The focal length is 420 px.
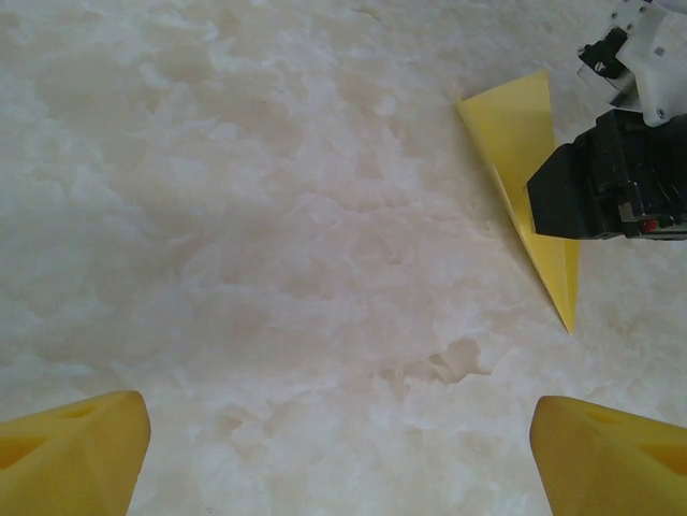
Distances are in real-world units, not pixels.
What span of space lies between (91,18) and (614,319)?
448 millimetres

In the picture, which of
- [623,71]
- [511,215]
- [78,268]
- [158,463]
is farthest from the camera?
[511,215]

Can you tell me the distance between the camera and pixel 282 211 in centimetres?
27.9

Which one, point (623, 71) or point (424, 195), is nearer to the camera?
point (623, 71)

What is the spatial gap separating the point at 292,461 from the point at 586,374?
0.222m

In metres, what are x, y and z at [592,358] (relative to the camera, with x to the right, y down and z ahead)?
(0.190, 0.072, 0.312)

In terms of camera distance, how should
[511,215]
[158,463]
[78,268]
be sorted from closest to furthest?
[158,463] → [78,268] → [511,215]

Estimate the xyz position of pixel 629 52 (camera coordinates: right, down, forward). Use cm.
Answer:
(17.2, -12.3, 24.5)

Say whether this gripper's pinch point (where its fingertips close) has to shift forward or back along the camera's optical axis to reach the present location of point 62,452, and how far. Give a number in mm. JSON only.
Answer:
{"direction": "back", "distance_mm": 27}

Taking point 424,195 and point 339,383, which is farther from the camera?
point 424,195

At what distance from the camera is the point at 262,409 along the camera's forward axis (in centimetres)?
23.0

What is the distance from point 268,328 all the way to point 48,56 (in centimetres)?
22.5

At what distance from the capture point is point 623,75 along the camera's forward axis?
251 millimetres

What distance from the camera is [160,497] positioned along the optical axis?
0.659 feet

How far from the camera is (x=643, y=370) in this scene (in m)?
0.323

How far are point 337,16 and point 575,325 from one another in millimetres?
321

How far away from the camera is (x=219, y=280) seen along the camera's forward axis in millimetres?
249

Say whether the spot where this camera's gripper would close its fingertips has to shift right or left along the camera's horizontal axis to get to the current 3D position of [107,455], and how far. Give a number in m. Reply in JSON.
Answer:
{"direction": "left", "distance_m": 0.044}

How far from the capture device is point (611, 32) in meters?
0.256

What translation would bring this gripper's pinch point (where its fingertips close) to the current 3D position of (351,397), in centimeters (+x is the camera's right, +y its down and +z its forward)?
(0.8, 4.5, 15.3)

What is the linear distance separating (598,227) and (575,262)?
0.087m

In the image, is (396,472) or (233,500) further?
(396,472)

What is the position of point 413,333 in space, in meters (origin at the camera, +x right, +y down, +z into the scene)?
(0.050, 0.047, 0.275)

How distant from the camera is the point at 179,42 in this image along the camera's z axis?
0.304 meters

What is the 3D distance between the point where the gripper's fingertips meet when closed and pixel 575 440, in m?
0.047

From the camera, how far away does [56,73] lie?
266 millimetres

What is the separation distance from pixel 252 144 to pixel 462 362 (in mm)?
204
